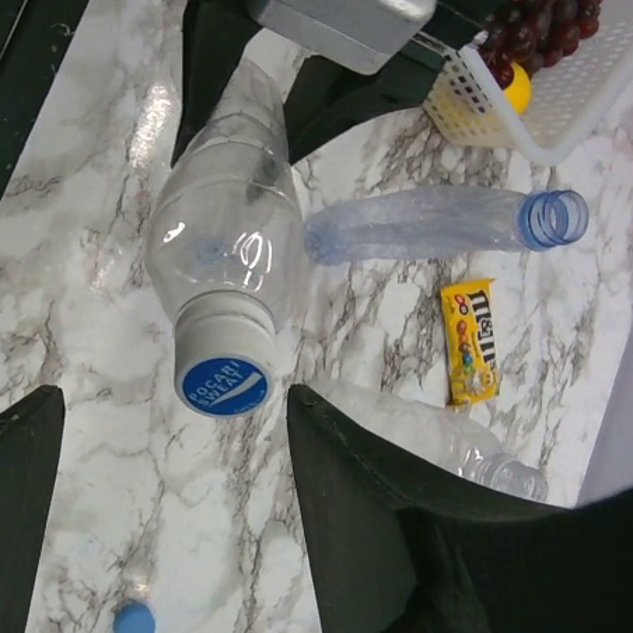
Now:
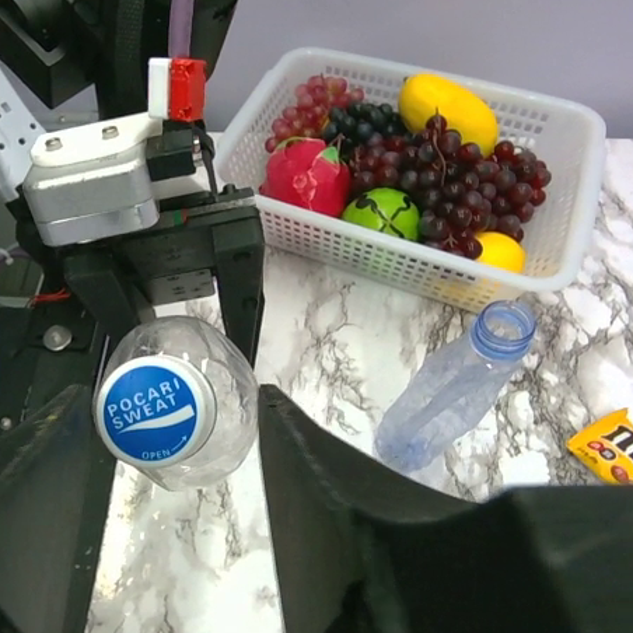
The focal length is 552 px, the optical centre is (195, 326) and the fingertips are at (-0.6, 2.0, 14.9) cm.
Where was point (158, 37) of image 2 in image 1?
out of view
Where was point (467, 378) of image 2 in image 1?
[472, 237]
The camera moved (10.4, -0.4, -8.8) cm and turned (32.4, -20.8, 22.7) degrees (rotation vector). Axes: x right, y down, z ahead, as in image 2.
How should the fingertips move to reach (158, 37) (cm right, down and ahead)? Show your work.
Same point in image 1: out of view, so can't triangulate
Depth by eye ≈ 22.0 cm
Right of the camera = (x − centre x) × depth ÷ focal length = (158 − 195) × 22.0 ÷ 552 = -1.5 cm
Down from the camera = (y − centre y) × depth ÷ focal length = (37 − 326) × 22.0 ÷ 552 = -11.5 cm
From the fingertips = (right, down, depth) − fingertips = (-1.5, -11.5, 22.0) − (-0.6, 2.0, 14.9) = (-0.9, -13.5, 7.1) cm
Would closing now pinch that exact spot? no
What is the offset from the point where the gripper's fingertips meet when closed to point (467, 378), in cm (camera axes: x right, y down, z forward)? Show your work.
Same point in image 1: (472, 237)
Lens distortion: small
Without the rotation = (472, 237) rotated by (-32.4, 20.8, -22.7) degrees = (788, 390)
Shift in x = 788 − 467 = 321 px
Pixels from centre = 788 − 195 = 593 px
Depth = (focal length × move right − pixels from centre × move ahead) ÷ shift = (552 × 10.4 − 593 × (-8.8)) ÷ 321 = (5740.8 − (-5218.4)) ÷ 321 = 10959.2 ÷ 321 = 34.1 cm
Right of the camera = (x − centre x) × depth ÷ focal length = (467 − 195) × 34.1 ÷ 552 = 16.8 cm
Down from the camera = (y − centre y) × depth ÷ focal length = (378 − 326) × 34.1 ÷ 552 = 3.2 cm
From the fingertips = (right, down, depth) − fingertips = (16.8, 3.2, 34.1) − (-0.6, 2.0, 14.9) = (17.4, 1.2, 19.2) cm
Would closing now pinch that exact spot? no
